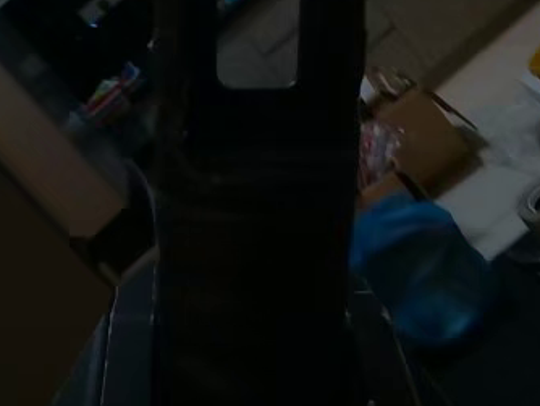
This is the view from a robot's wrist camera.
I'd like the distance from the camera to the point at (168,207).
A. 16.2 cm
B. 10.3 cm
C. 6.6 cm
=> C. 6.6 cm
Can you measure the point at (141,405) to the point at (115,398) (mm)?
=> 3 mm
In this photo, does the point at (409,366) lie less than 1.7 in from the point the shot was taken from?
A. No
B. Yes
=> A. No
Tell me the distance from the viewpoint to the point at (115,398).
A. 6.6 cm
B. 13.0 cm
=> A. 6.6 cm
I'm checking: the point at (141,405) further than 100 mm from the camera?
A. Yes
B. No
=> B. No
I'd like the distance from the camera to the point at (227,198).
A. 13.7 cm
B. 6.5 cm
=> B. 6.5 cm
